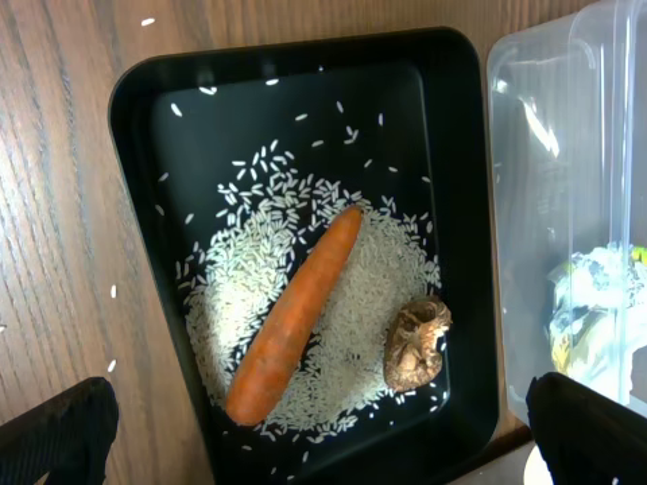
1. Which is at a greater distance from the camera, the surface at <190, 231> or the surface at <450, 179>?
the surface at <450, 179>
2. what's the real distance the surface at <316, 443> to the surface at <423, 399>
0.086 meters
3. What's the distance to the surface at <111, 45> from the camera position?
0.196 meters
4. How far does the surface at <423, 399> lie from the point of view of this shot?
0.316 meters
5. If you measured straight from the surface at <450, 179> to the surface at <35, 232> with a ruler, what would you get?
0.225 meters
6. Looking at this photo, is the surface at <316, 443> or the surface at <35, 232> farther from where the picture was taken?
the surface at <316, 443>
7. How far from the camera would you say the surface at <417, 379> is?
0.278 meters
